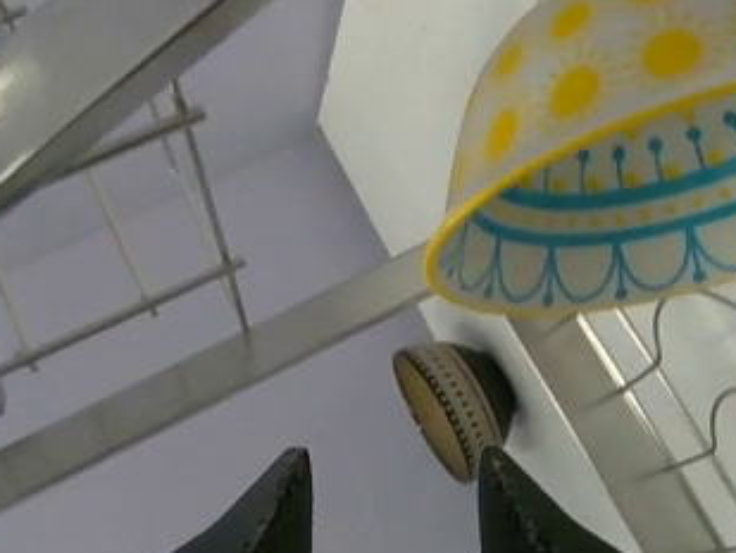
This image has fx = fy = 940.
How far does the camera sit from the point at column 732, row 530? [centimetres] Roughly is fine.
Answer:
46
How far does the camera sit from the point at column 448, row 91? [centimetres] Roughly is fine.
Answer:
55
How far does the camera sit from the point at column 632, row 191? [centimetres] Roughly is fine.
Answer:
24
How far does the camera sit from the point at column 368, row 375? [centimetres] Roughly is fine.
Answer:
84
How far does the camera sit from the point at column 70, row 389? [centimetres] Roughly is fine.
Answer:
81
